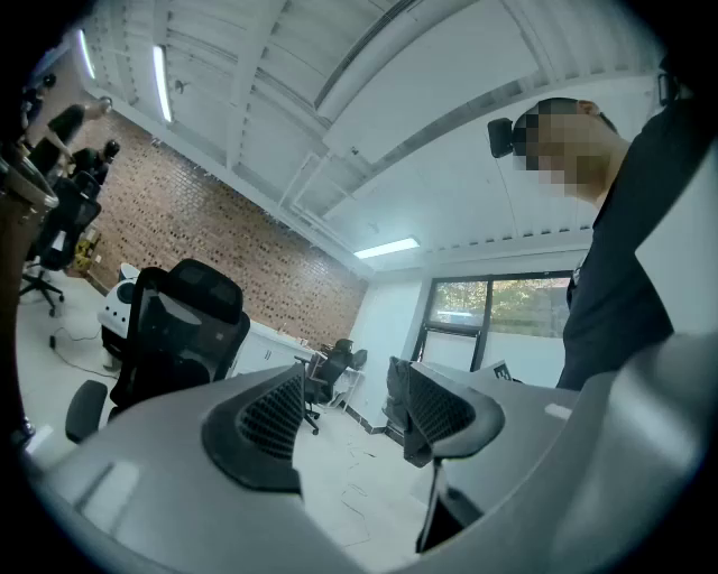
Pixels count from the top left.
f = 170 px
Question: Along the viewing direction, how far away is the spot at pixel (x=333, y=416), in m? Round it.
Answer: About 2.15 metres.

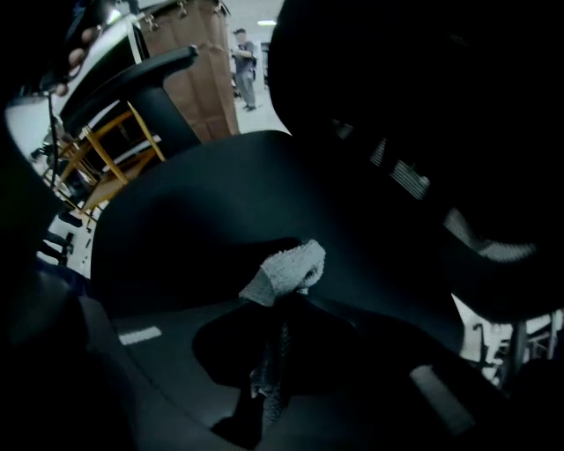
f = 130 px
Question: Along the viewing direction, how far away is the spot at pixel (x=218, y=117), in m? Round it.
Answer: About 0.49 metres.

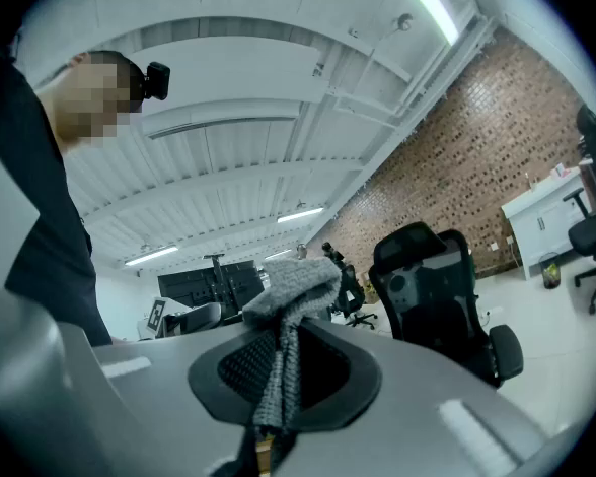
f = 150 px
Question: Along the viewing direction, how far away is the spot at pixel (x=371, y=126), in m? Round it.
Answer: About 2.16 metres.

